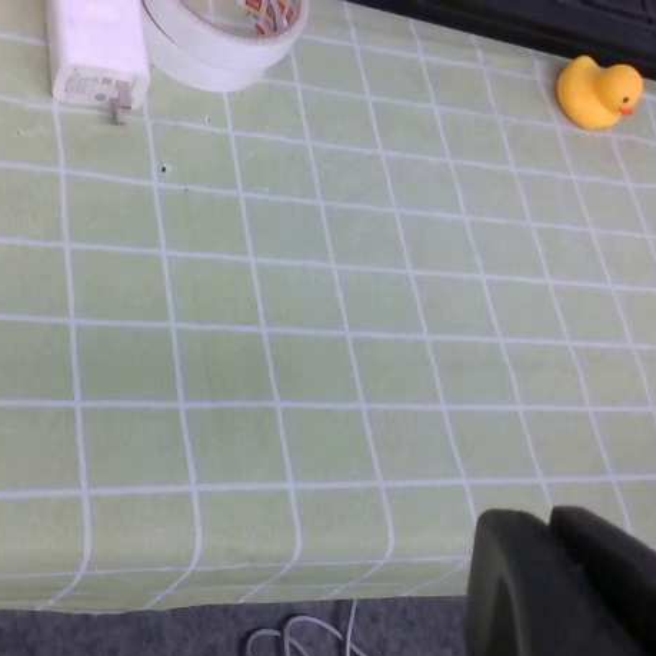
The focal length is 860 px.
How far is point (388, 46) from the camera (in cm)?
55.4
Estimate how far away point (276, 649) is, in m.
1.187
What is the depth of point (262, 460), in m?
0.393
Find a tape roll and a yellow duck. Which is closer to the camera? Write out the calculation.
Tape roll: pixel (206, 57), depth ≈ 46.3 cm
Yellow duck: pixel (598, 96), depth ≈ 56.9 cm
Depths: 46.3 < 56.9
Closer to the camera: tape roll
